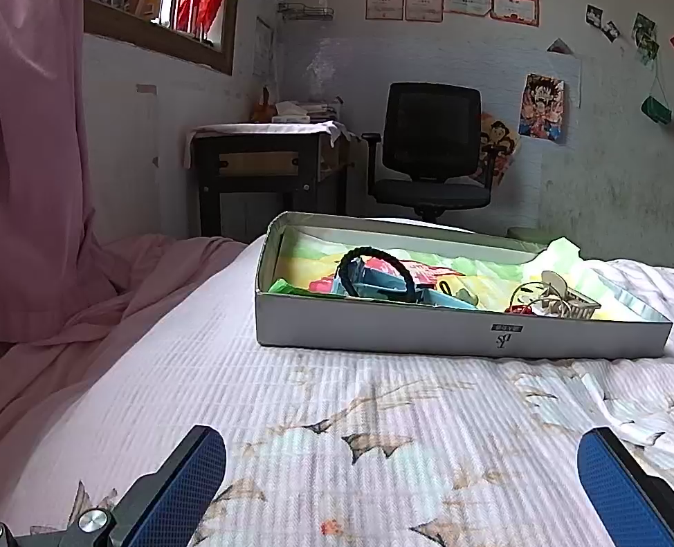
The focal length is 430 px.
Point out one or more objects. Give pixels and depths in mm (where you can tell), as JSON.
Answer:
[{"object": "pink floral bedspread", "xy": [382, 491], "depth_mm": 147}, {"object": "shallow grey box", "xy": [458, 335], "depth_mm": 269}, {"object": "black office chair", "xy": [430, 152], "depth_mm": 1938}, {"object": "dark desk", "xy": [271, 173], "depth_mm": 1169}, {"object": "dark braided band", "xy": [375, 270]}]

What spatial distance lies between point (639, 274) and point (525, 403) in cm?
56.2

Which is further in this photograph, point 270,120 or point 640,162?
point 640,162

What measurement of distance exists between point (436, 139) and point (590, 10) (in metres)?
1.311

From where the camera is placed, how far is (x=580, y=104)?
78.07 inches

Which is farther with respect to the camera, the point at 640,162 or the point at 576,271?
the point at 640,162

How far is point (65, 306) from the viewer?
1.755 feet

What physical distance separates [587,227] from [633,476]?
2.558m

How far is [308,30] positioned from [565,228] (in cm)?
182.9

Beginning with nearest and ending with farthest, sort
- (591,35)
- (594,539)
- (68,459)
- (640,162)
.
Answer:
(594,539) → (68,459) → (591,35) → (640,162)

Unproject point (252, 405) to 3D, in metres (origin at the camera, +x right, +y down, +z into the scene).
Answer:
(-0.044, 0.065, 0.203)

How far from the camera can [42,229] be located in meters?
0.485

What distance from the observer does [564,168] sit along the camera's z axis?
2113mm

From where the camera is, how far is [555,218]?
2199 millimetres

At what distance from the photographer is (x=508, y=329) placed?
26.9 cm

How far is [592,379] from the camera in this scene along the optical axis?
0.258 m

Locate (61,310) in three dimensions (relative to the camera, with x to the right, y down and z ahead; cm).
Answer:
(-40.5, 4.3, 52.5)

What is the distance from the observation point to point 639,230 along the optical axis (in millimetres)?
2132
